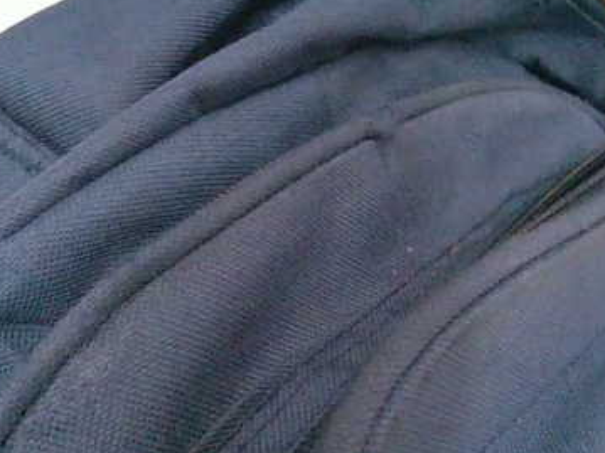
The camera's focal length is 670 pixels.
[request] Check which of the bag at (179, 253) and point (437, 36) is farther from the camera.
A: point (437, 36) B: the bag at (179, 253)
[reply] A: point (437, 36)
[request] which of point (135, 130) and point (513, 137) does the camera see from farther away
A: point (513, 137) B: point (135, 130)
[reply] A: point (513, 137)
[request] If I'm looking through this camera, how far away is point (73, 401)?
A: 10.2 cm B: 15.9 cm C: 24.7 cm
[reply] A: 10.2 cm
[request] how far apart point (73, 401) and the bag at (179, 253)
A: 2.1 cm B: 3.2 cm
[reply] B: 3.2 cm
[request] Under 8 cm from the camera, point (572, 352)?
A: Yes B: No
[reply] B: No
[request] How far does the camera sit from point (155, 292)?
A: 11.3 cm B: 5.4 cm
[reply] A: 11.3 cm
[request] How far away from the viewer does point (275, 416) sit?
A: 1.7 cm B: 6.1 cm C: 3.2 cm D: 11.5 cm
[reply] D: 11.5 cm
